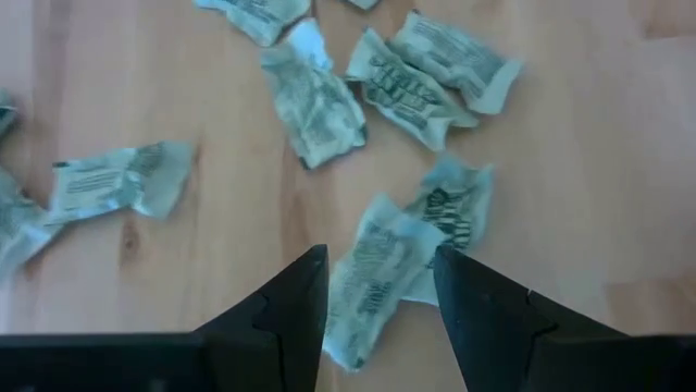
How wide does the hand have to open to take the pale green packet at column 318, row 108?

29 millimeters

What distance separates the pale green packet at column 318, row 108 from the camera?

140 millimeters

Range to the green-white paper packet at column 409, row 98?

136 millimeters

